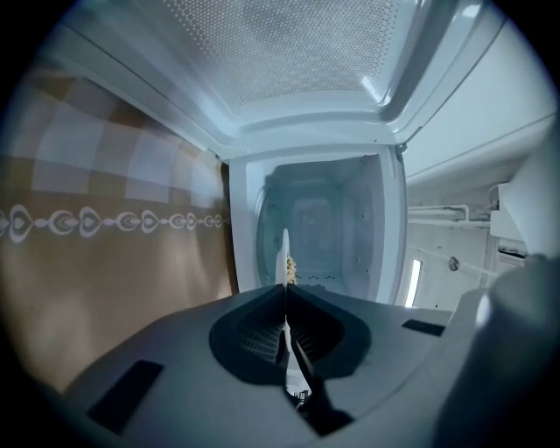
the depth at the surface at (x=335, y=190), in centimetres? 36.5 centimetres from the camera.
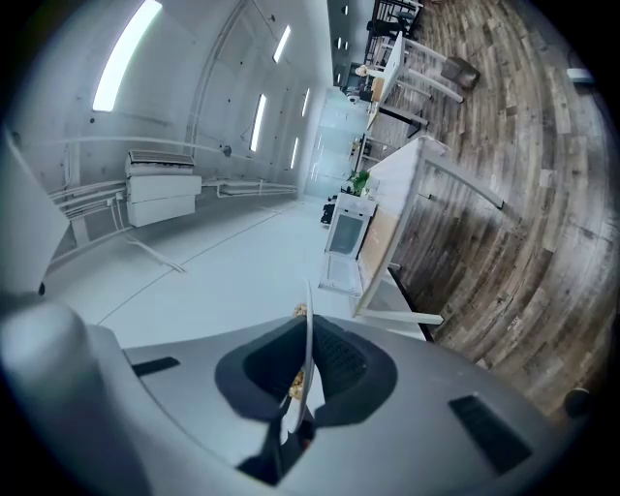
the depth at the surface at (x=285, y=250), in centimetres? 166.9 centimetres from the camera.
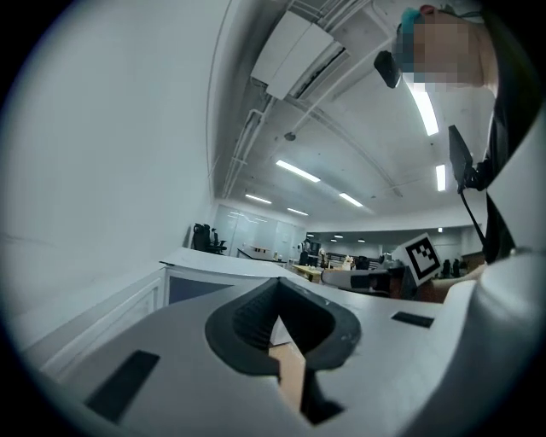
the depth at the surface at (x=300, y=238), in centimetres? 557.9 centimetres from the camera.
